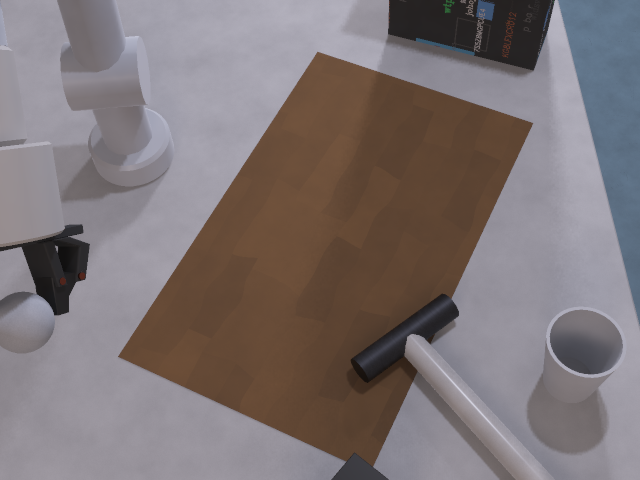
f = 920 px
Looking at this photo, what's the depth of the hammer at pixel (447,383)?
82.2 cm.
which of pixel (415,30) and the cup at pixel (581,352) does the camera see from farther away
Pixel (415,30).
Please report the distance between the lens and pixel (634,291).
173.6 cm.
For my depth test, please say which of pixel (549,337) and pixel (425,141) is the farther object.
Pixel (425,141).
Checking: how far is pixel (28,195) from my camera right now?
51.4 cm.
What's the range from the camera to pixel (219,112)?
103.6 cm.
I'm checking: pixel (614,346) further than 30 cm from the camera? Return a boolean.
True
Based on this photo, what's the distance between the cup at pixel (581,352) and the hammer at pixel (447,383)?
13.0 cm.
